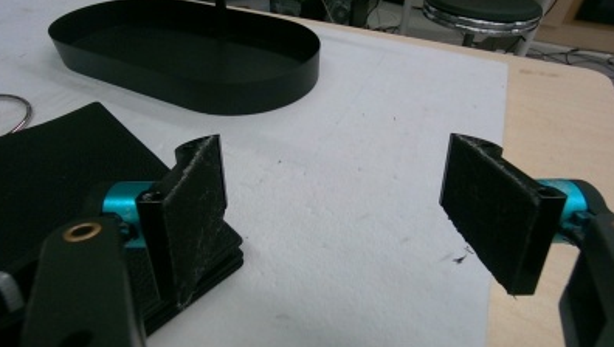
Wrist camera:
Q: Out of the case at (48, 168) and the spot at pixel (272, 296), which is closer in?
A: the spot at pixel (272, 296)
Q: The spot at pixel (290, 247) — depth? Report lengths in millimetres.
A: 184mm
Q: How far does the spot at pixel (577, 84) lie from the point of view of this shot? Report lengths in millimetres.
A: 354mm
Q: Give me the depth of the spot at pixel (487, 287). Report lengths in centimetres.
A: 16.8cm
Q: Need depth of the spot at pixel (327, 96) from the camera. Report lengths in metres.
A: 0.305m
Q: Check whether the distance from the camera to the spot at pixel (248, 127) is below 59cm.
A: yep
